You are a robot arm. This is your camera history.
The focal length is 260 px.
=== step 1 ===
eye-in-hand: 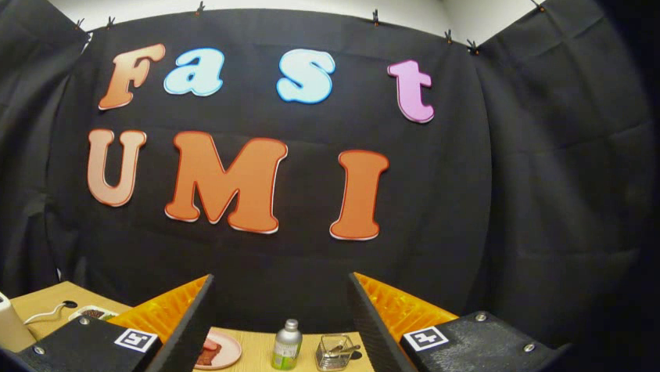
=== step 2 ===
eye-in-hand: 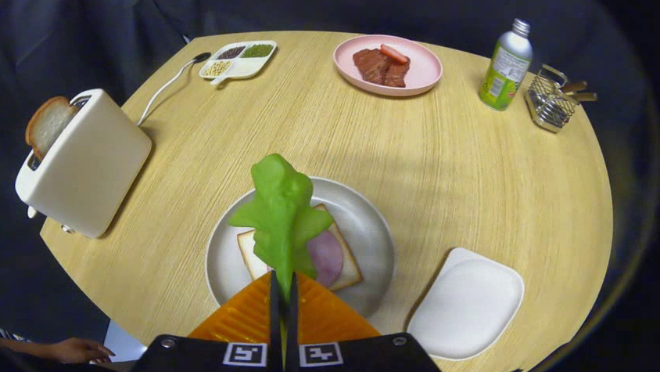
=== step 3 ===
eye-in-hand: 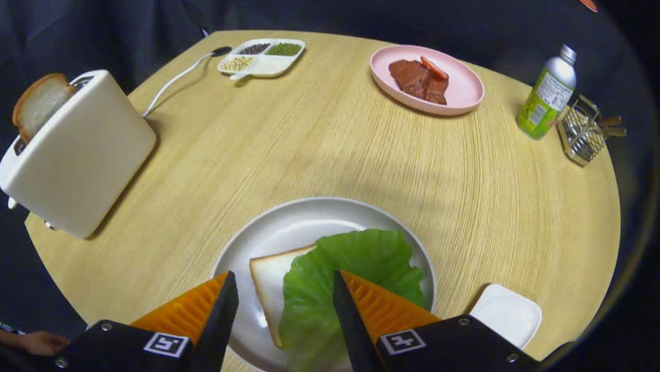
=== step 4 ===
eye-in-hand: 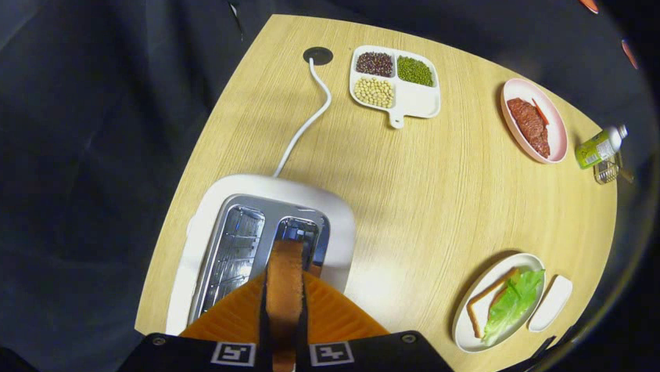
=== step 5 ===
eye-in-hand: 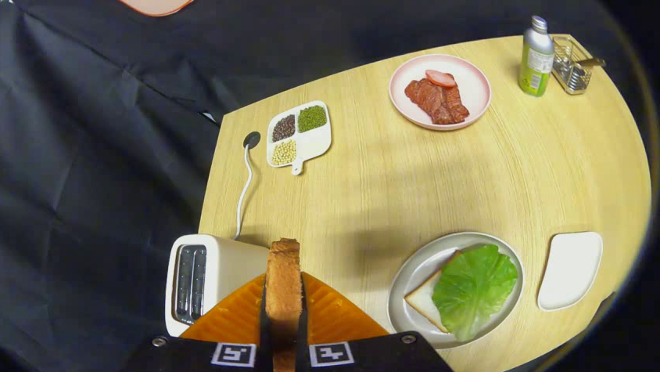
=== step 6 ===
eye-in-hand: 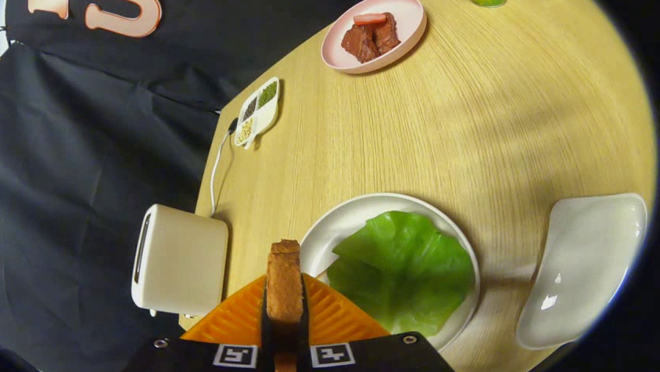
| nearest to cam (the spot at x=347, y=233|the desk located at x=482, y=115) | The desk located at x=482, y=115 |
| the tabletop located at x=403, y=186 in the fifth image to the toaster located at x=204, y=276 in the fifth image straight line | 13.6 in |
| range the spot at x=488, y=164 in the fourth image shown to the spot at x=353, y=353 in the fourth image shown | 16.2 in |
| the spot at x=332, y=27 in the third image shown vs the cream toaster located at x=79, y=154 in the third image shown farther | The spot at x=332, y=27 in the third image shown |
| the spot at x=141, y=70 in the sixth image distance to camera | 28.2 in |
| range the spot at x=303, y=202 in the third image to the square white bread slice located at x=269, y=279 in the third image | 3.5 in |
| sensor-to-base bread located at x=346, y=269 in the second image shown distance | 9.5 in |
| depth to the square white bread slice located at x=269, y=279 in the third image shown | 7.8 in |
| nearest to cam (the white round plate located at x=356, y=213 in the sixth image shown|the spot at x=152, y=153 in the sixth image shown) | The white round plate located at x=356, y=213 in the sixth image shown |
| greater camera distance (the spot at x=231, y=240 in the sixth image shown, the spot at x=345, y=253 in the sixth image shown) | The spot at x=231, y=240 in the sixth image shown |
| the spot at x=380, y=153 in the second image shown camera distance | 13.1 in |
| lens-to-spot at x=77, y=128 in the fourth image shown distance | 13.6 in |
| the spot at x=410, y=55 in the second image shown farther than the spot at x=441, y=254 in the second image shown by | 6.7 in |
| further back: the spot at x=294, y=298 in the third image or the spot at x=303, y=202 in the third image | The spot at x=303, y=202 in the third image |
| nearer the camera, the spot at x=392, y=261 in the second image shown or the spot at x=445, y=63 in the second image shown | The spot at x=392, y=261 in the second image shown |
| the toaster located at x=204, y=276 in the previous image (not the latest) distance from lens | 12.1 in |
